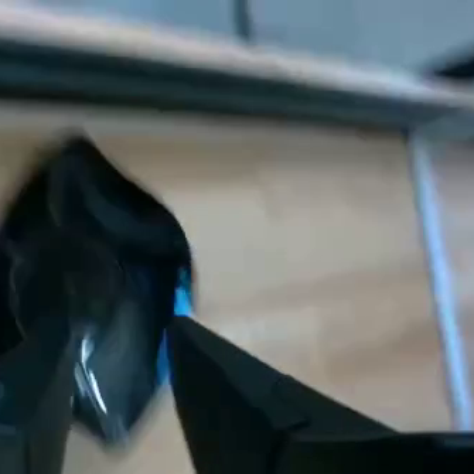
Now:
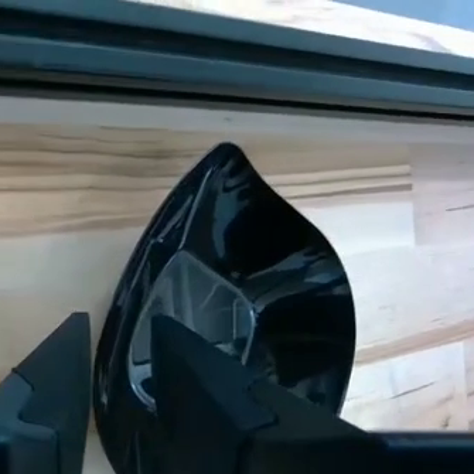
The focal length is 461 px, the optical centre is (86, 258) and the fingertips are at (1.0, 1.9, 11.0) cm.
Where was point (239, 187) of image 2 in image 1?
[93, 169]
